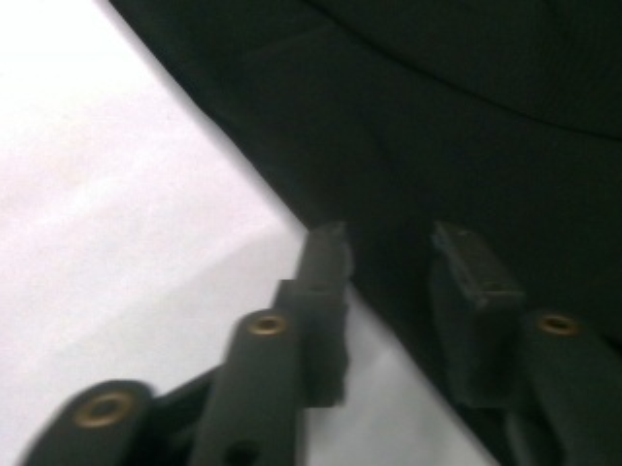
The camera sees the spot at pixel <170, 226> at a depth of 118 millimetres.
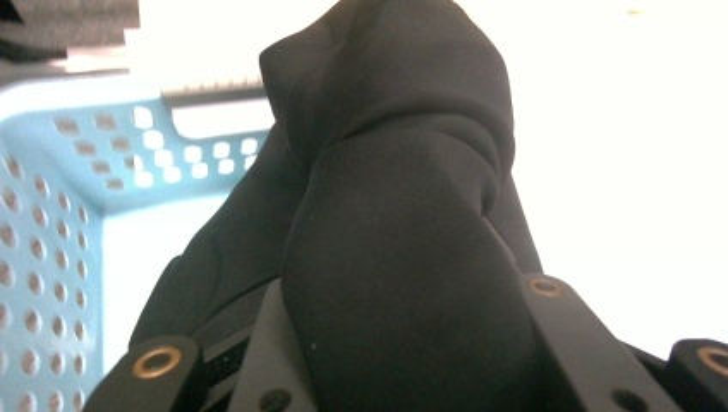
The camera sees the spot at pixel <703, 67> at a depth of 391 millimetres.
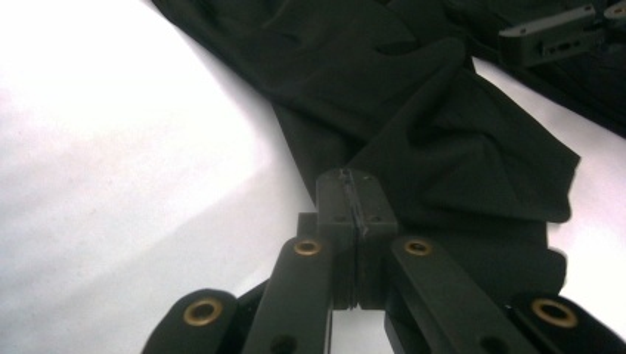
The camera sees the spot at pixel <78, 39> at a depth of 171 millimetres.
